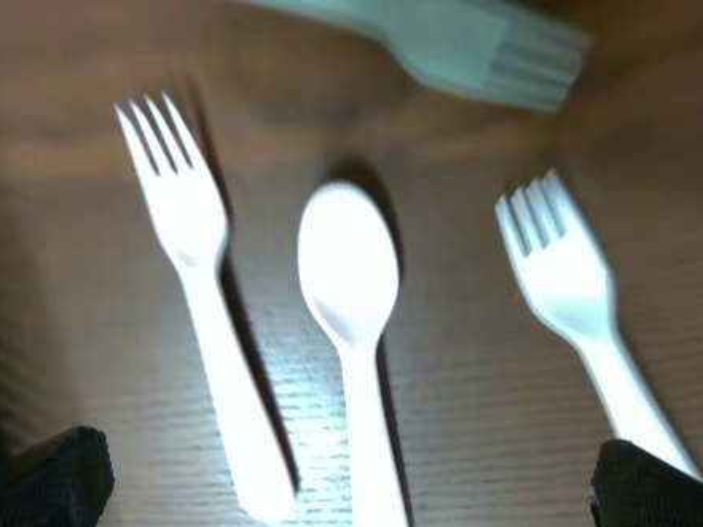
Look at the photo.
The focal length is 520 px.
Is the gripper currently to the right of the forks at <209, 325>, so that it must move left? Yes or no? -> Yes.
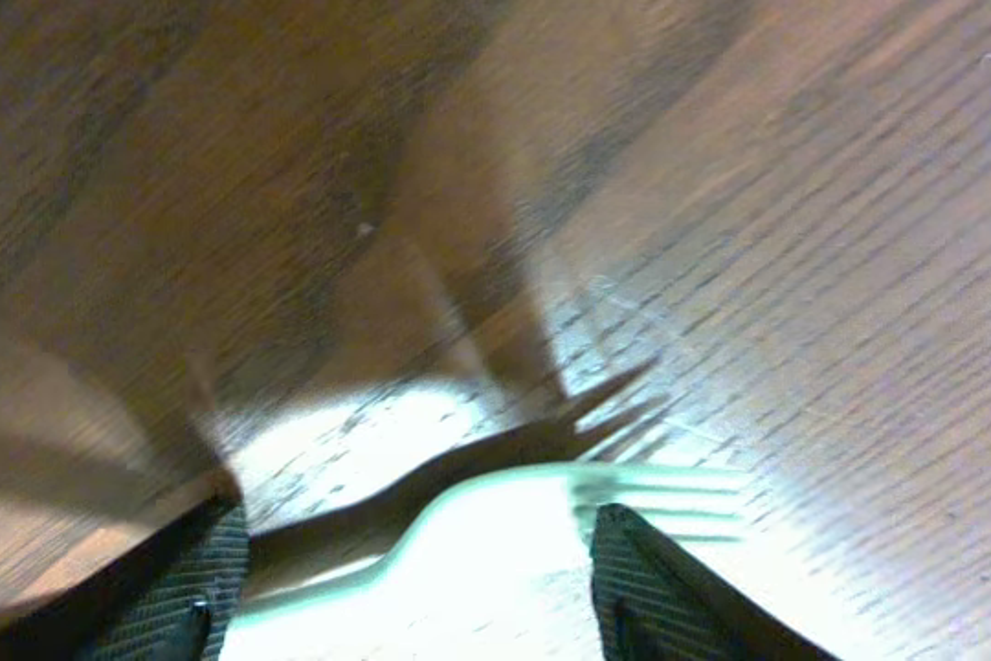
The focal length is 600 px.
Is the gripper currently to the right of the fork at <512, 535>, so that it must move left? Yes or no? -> No.
